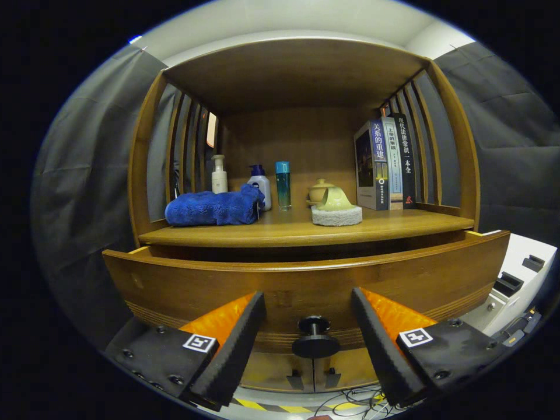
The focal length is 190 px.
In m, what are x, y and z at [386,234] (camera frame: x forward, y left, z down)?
(0.209, -0.131, 0.035)

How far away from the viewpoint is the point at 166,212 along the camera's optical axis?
31.8cm

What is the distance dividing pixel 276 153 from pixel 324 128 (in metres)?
0.181

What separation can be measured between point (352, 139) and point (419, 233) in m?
0.454

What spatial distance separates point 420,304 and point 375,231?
11.9cm

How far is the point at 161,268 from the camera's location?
0.162 m

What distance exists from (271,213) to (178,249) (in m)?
0.251

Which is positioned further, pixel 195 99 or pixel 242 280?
pixel 195 99

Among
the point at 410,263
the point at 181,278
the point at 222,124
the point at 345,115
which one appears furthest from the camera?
the point at 222,124

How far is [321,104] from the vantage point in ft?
1.717

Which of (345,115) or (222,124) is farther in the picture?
(222,124)

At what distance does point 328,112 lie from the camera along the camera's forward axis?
542 mm

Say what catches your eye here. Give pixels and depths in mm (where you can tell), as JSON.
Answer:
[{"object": "knob", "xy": [315, 338]}, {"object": "blue towel", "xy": [213, 208], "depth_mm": 315}]

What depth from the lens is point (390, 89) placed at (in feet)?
1.174

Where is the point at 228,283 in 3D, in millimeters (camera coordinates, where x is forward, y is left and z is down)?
(153, 47, 73)

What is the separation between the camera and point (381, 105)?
1.544ft

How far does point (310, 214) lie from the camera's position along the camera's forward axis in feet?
1.322

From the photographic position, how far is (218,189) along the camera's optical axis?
0.537 m
